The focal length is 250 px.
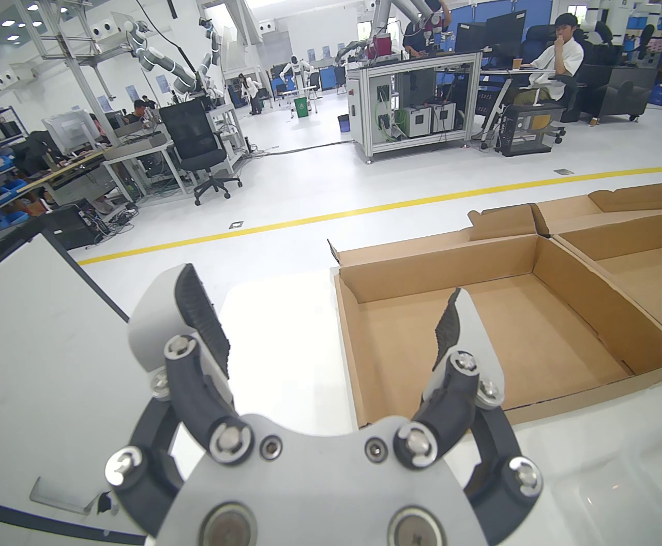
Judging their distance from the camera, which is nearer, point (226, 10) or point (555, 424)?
point (555, 424)

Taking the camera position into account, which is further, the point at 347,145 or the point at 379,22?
the point at 347,145

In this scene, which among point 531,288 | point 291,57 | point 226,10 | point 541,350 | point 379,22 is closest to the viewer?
point 541,350

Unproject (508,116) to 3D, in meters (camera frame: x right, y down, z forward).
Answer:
(1.864, -1.603, 2.339)

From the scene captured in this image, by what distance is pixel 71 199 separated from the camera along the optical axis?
267.7 centimetres

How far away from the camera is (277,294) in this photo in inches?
18.09

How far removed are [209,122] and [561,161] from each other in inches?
143.60

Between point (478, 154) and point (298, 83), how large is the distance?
4.809 metres

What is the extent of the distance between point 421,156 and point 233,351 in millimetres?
3025

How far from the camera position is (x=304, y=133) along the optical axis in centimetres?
424.5

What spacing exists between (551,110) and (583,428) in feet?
11.102

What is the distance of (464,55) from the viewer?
223.5cm

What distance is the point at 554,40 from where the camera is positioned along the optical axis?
6.961ft

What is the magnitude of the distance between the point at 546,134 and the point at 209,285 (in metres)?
3.666

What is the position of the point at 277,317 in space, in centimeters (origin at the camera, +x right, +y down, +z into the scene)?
(-7.7, 7.0, 42.0)

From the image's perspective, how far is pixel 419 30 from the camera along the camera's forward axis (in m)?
2.470

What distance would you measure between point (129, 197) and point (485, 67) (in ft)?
14.809

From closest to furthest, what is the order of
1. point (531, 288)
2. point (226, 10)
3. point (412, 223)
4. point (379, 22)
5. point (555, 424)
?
point (555, 424) < point (531, 288) < point (412, 223) < point (379, 22) < point (226, 10)

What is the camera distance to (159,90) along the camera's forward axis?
3.375 m

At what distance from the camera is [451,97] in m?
2.761

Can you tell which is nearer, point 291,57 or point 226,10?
point 226,10

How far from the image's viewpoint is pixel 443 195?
2045mm

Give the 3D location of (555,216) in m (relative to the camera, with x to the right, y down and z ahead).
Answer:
(0.538, -0.138, 0.542)
